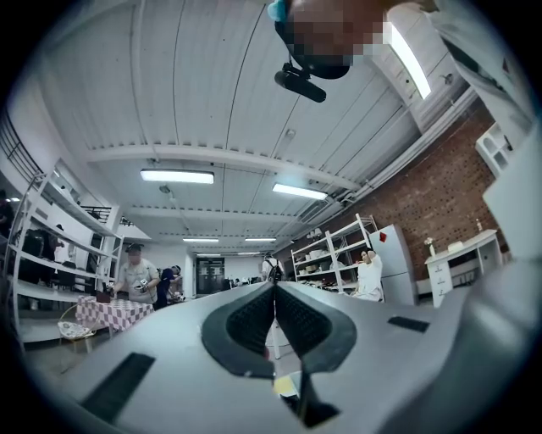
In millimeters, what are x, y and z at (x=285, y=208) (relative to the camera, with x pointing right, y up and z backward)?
(386, 296, -3709)

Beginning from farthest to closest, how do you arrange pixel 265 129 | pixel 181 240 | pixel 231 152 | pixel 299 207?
pixel 181 240
pixel 299 207
pixel 231 152
pixel 265 129

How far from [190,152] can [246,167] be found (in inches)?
38.02

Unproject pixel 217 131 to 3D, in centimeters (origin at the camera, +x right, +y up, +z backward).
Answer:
(-76.0, 118.8, -147.8)

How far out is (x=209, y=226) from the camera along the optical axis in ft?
13.39

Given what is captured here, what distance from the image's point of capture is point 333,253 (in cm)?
297.5

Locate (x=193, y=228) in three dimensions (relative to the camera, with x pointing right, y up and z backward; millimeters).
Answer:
(-2762, -357, -4043)

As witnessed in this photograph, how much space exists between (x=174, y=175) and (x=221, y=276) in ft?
14.49

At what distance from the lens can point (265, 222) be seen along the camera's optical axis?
4.35 m

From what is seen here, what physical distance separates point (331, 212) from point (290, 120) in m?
2.84

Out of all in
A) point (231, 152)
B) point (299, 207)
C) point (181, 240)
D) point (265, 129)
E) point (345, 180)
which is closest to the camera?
point (265, 129)

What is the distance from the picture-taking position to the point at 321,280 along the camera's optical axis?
3888mm

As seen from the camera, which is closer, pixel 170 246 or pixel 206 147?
pixel 206 147

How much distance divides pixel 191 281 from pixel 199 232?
2.01m

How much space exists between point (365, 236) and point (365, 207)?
1.03 metres

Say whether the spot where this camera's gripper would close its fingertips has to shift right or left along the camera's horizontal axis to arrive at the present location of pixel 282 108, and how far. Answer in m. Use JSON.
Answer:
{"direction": "right", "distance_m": 0.115}

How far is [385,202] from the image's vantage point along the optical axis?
92.24 inches

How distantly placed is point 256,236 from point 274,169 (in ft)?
11.18

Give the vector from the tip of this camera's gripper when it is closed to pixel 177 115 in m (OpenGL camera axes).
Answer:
(-1.205, 1.345, -1.013)

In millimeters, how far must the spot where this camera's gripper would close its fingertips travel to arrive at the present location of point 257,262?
5668

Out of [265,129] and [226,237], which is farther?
[226,237]

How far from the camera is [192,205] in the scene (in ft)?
9.65

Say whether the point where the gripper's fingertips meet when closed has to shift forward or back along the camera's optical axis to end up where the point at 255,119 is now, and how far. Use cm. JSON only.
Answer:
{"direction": "forward", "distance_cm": 131.2}

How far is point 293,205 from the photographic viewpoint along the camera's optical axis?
3620 millimetres

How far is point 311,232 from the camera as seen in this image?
3.92m

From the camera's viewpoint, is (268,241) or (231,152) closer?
(231,152)

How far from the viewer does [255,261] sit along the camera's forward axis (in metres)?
5.40
